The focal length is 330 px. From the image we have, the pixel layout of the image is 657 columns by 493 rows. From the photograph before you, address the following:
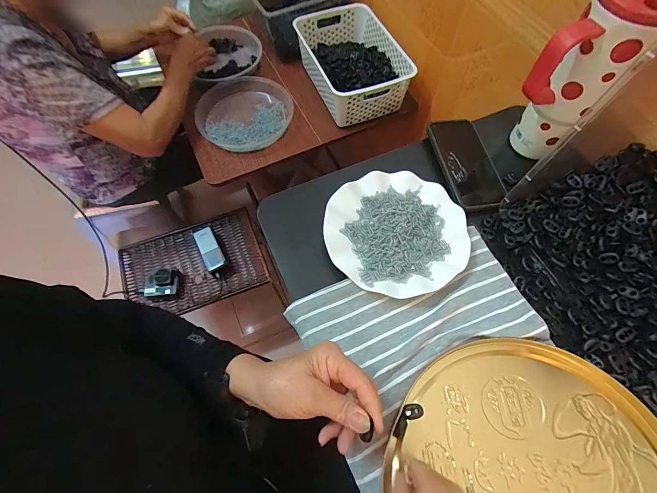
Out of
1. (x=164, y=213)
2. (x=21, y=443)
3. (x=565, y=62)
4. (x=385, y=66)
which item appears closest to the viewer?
(x=21, y=443)

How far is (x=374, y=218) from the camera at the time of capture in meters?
0.453

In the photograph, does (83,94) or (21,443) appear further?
(83,94)

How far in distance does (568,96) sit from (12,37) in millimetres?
890

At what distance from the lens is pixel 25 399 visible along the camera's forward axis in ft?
1.105

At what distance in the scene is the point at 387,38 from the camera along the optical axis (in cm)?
86.8

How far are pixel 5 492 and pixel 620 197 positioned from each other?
0.747 meters

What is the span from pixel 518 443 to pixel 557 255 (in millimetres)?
233

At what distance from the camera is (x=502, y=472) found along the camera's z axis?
0.332m

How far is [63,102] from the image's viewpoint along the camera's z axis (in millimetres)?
640

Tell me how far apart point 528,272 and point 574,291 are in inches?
2.09

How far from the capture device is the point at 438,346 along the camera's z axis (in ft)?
1.264

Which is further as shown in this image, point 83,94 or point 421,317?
point 83,94

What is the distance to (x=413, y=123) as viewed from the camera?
871 millimetres

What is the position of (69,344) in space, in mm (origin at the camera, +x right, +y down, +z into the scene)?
(-274, 104, 351)

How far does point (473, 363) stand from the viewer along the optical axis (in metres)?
0.377

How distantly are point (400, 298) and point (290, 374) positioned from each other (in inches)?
6.51

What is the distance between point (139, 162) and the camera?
0.912 m

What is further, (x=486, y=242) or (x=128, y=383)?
(x=486, y=242)

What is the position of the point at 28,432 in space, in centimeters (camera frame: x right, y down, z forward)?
(-30.6, 19.0, 33.8)

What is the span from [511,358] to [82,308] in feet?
1.552

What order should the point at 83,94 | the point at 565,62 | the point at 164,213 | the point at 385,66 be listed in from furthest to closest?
the point at 164,213, the point at 385,66, the point at 83,94, the point at 565,62

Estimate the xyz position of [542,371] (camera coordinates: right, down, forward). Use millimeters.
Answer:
(239, 140, 370)
